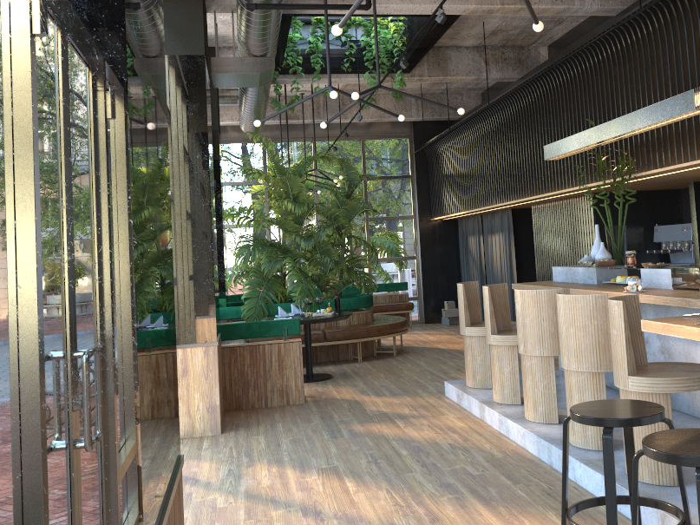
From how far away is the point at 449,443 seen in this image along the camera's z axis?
19.2ft

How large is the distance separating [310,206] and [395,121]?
4448mm

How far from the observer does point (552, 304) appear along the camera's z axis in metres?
5.51

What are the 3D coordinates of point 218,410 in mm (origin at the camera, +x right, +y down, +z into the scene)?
(-1107, 1249, 6774)

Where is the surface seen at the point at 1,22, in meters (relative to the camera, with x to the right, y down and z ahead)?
(-0.80, -0.56, 1.80)

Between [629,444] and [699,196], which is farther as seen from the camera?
[699,196]

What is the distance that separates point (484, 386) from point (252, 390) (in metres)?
2.29

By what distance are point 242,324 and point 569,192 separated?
159 inches

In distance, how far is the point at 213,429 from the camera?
677 centimetres

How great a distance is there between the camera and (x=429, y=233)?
50.0 feet

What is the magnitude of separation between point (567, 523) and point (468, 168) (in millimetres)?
9618

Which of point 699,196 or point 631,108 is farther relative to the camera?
point 699,196

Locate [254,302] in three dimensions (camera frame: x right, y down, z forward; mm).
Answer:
(-1269, 524, 10552)

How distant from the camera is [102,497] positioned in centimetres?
184

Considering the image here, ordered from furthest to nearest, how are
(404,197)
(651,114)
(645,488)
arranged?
(404,197)
(651,114)
(645,488)

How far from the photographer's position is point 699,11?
5919 millimetres

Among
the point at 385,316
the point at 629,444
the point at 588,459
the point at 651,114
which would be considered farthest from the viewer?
the point at 385,316

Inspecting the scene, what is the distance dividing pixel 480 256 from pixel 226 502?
9.53 m

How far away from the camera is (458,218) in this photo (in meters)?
14.9

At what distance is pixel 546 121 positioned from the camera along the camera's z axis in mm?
9217

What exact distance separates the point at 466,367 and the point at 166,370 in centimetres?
516

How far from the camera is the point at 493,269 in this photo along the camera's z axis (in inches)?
516

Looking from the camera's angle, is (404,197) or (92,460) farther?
(404,197)
